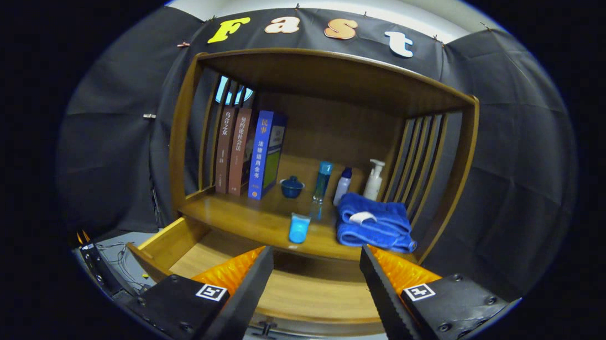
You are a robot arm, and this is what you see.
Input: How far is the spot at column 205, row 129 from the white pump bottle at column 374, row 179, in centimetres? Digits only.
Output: 47.4
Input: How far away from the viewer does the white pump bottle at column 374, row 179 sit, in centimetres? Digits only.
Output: 49.5
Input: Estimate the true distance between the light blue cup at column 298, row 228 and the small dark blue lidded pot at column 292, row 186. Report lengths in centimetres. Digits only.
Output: 19.4
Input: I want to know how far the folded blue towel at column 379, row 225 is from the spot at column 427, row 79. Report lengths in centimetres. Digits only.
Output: 32.4
